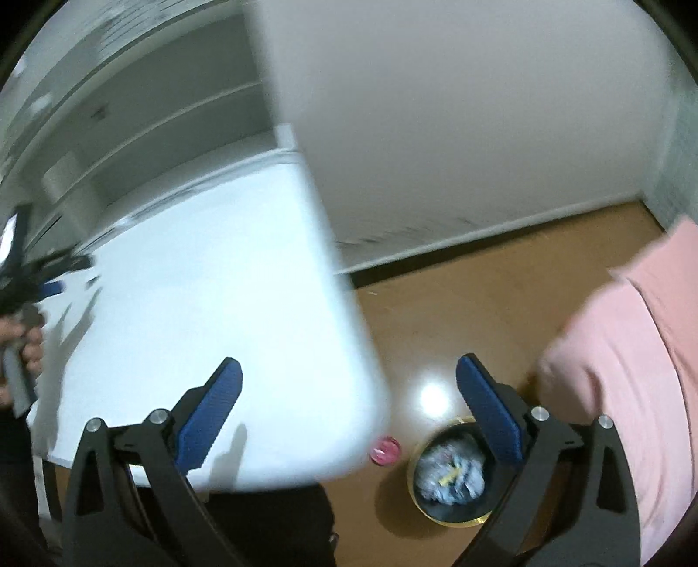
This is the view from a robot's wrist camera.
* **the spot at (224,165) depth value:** 40.0 cm
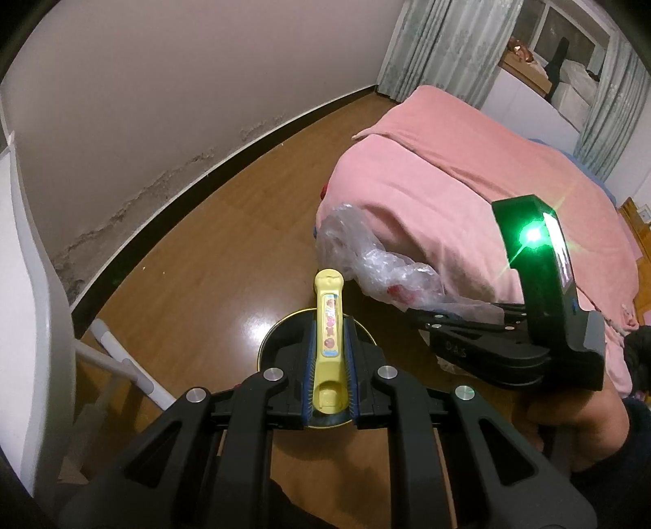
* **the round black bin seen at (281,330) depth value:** 49.8 cm
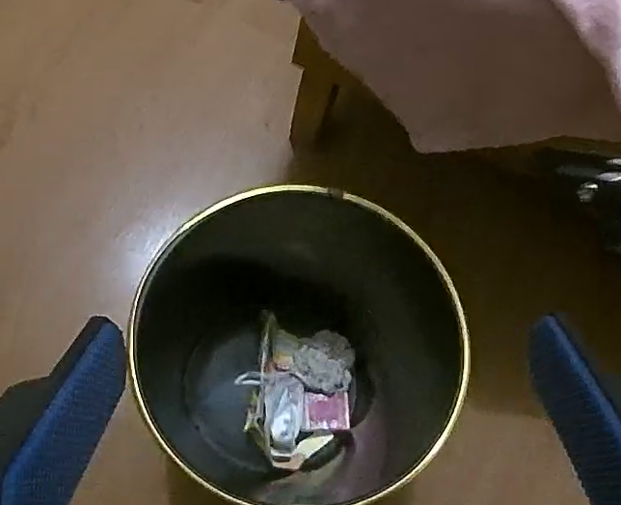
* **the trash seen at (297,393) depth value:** 57.8 cm
